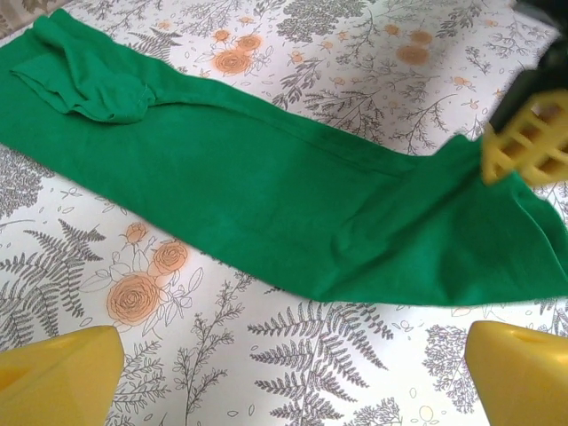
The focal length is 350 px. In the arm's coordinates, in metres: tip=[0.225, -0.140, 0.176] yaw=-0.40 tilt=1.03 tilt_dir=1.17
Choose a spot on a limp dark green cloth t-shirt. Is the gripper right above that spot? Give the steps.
Limp dark green cloth t-shirt: pixel (328, 215)
Where the gripper would land: (295, 397)
Error right in the image ≈ 0.032 m
Error up in the image ≈ 0.137 m
Image right, in the arm's axes = (cos(yaw), sin(yaw)) = (cos(-0.40), sin(-0.40)) = (0.921, -0.389)
Image up, in the arm's axes = (-sin(yaw), cos(yaw)) = (0.389, 0.921)
Move = error right * image right + error up * image up = 0.032 * (0.921, -0.389) + 0.137 * (0.389, 0.921) = (0.083, 0.114) m
Goal = tip + move = (0.225, -0.140) + (0.083, 0.114) = (0.308, -0.026) m
Distance to move = sqrt(0.083^2 + 0.114^2) = 0.141 m
Lined up (within 0.02 m)? 0.141 >= 0.02, so no
